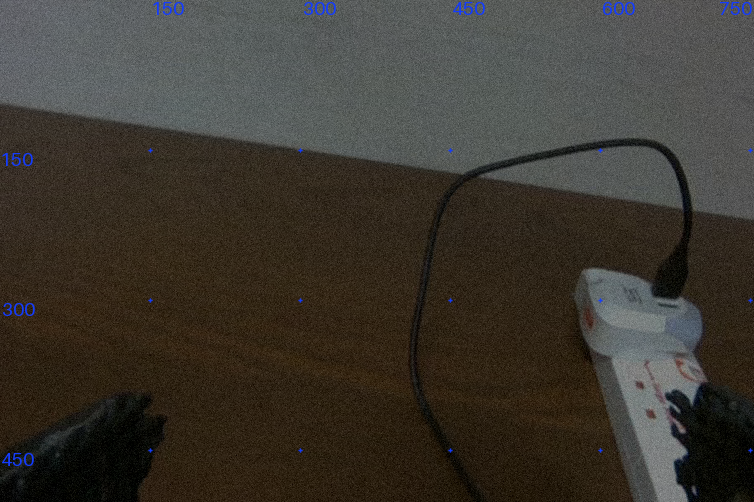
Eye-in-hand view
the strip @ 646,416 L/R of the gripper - right
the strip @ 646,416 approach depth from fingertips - 0.158 m
